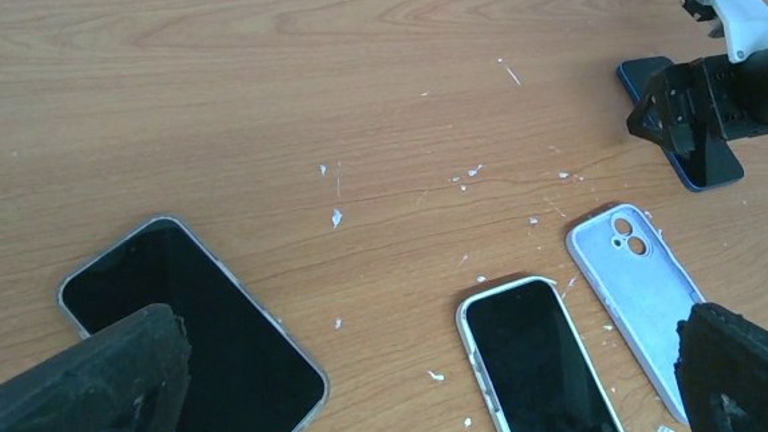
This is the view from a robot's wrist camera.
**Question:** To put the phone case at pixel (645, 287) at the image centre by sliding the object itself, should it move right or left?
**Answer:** left

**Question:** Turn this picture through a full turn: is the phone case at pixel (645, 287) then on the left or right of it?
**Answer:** right

